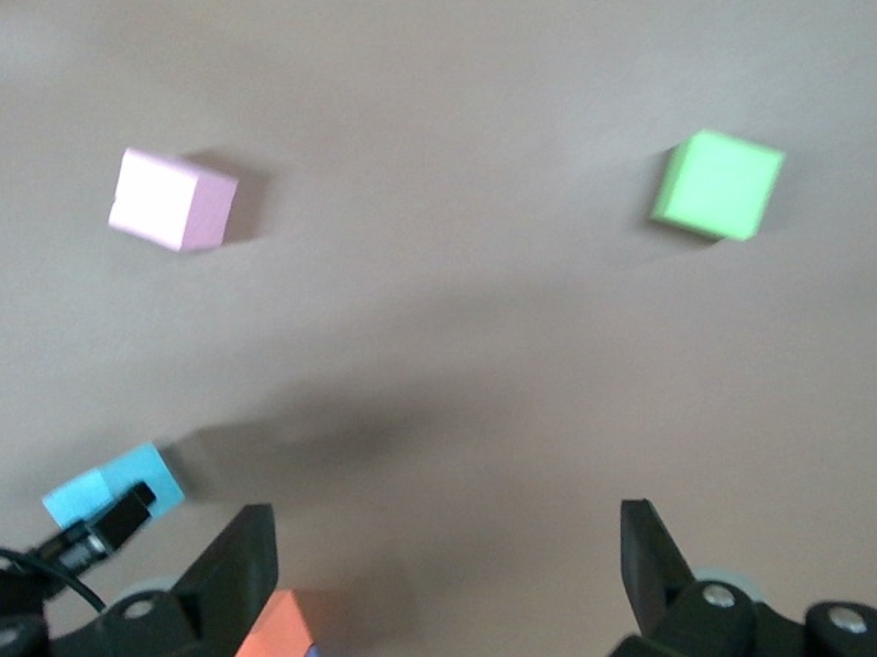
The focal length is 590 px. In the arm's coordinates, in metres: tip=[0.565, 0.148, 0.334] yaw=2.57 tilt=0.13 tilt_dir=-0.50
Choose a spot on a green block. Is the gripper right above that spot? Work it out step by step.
Green block: pixel (719, 178)
Spot straight below the gripper: (526, 316)
Error right in the picture ≈ 0.140 m
Error up in the picture ≈ 0.106 m
Picture right, in the arm's axes = (cos(yaw), sin(yaw)) = (cos(2.57), sin(2.57)) = (-0.841, 0.541)
Picture up, in the arm's axes = (-sin(yaw), cos(yaw)) = (-0.541, -0.841)
Move = error right * picture right + error up * picture up = 0.140 * (-0.841, 0.541) + 0.106 * (-0.541, -0.841) = (-0.175, -0.013) m
New position = tip + move = (0.565, 0.148) + (-0.175, -0.013) = (0.390, 0.135) m
Length of the move = sqrt((-0.175)^2 + (-0.013)^2) = 0.175 m
Lined up (within 0.02 m)? 0.175 >= 0.02, so no
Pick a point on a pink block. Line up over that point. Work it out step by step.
Pink block: pixel (173, 202)
Spot straight below the gripper: (526, 316)
Error right in the picture ≈ -0.262 m
Error up in the picture ≈ 0.097 m
Picture right, in the arm's axes = (cos(yaw), sin(yaw)) = (cos(2.57), sin(2.57)) = (-0.841, 0.541)
Picture up, in the arm's axes = (-sin(yaw), cos(yaw)) = (-0.541, -0.841)
Move = error right * picture right + error up * picture up = -0.262 * (-0.841, 0.541) + 0.097 * (-0.541, -0.841) = (0.168, -0.223) m
New position = tip + move = (0.565, 0.148) + (0.168, -0.223) = (0.733, -0.075) m
Length of the move = sqrt(0.168^2 + (-0.223)^2) = 0.279 m
Lined up before the move (within 0.02 m)? 0.279 >= 0.02, so no
